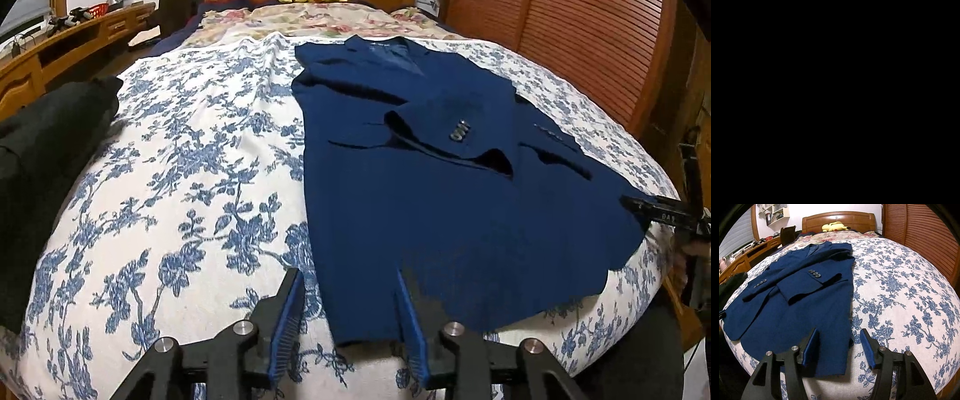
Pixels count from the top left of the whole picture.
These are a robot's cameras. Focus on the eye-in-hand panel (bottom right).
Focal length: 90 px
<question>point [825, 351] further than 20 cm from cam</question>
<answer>Nope</answer>
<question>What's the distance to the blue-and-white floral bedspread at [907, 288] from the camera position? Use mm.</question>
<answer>187 mm</answer>
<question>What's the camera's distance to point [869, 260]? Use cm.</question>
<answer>30.8 cm</answer>
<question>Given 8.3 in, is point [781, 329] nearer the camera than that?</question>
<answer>Yep</answer>
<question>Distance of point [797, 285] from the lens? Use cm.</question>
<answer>17.5 cm</answer>
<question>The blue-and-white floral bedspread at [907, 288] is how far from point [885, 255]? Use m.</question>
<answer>0.256 m</answer>
